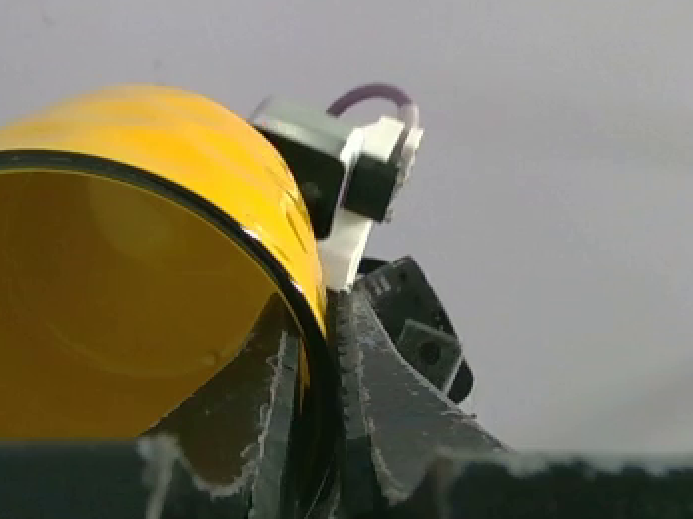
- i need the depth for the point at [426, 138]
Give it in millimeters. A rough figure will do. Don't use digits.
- six hundred sixty-nine millimetres
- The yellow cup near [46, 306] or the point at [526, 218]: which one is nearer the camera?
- the yellow cup near [46, 306]
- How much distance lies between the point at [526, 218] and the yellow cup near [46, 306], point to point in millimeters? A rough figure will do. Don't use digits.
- five hundred fifty-four millimetres
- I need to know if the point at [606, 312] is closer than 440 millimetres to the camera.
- no
